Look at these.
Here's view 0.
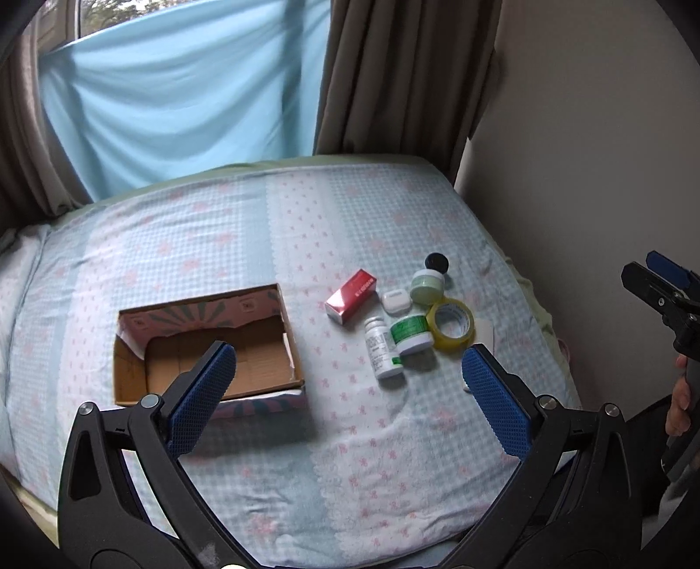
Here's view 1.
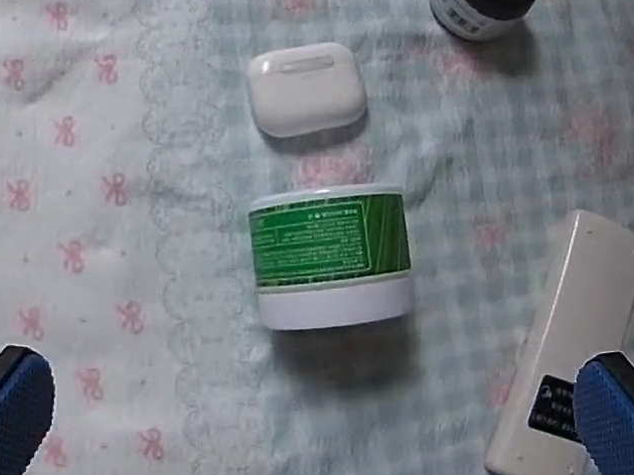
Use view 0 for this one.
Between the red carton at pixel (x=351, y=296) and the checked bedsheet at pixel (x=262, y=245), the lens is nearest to the red carton.
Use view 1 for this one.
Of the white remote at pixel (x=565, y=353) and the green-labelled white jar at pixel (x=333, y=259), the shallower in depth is the green-labelled white jar.
